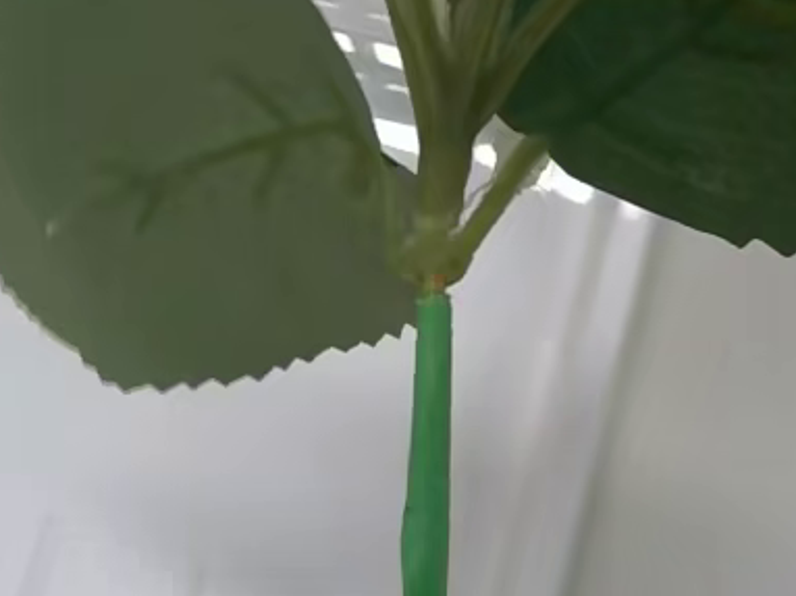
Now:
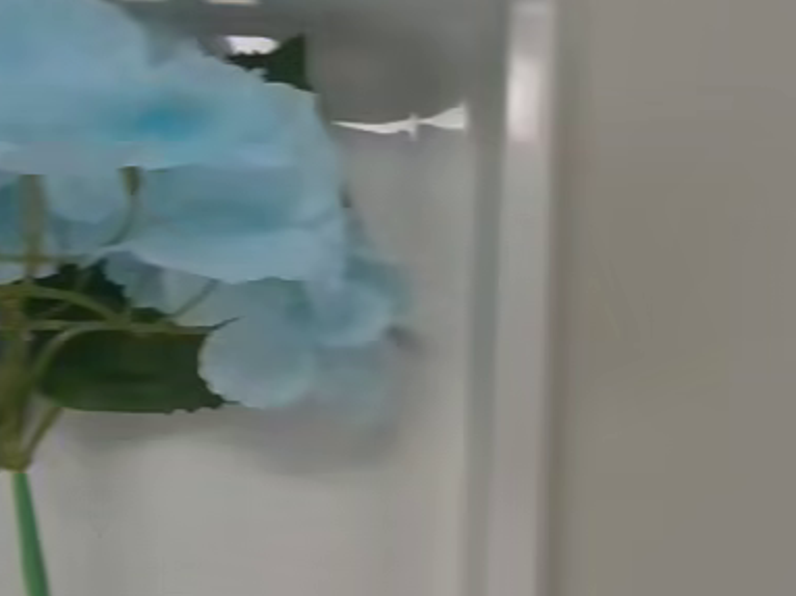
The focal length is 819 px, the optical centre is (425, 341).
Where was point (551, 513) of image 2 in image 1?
[596, 472]
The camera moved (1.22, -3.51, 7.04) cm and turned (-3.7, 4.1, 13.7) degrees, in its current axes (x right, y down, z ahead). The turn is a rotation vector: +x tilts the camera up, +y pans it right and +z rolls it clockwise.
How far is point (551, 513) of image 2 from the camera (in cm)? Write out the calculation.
Same point in image 1: (596, 472)
Lens distortion: small
Corrected for the turn = (596, 472) rotated by (3.7, -4.1, -13.7) degrees = (555, 381)
Disparity in y = 381 - 513 = -132 px
Pixels from centre = 381 - 341 = 40 px
Depth = (focal length · move down - pixels from centre · move ahead) / disparity = (819 · (-3.51) - 40 · 7.04) / (-132) = (-2874.69 - 281.6) / (-132) = -3156.29 / (-132) = 23.9 cm
